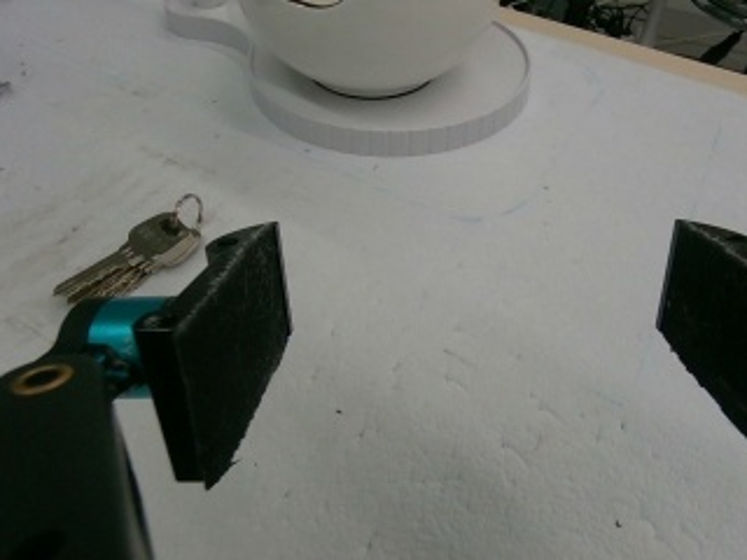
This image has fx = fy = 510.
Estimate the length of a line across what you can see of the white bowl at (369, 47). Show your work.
True span ≈ 10.1 cm
Opposite edges: (264, 49), (468, 49)
Apparent span = 468 − 264 = 204 px
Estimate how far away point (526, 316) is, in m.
0.20
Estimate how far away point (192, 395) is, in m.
0.07
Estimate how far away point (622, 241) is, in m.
0.23
